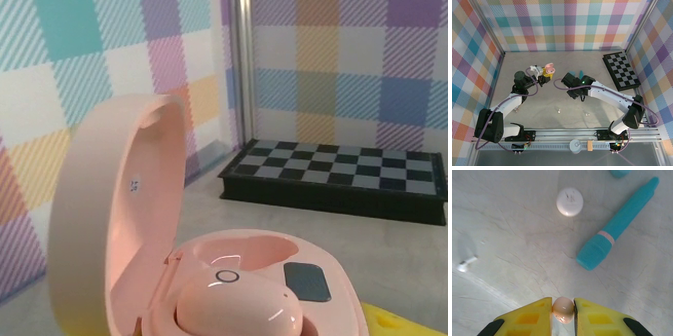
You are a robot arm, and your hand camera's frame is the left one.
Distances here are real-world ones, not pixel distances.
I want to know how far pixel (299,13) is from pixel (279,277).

78.5 centimetres

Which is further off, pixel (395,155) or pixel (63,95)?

pixel (395,155)

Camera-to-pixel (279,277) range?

8.0 centimetres

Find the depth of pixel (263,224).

60.6 centimetres

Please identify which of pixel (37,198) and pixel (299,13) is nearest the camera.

pixel (37,198)

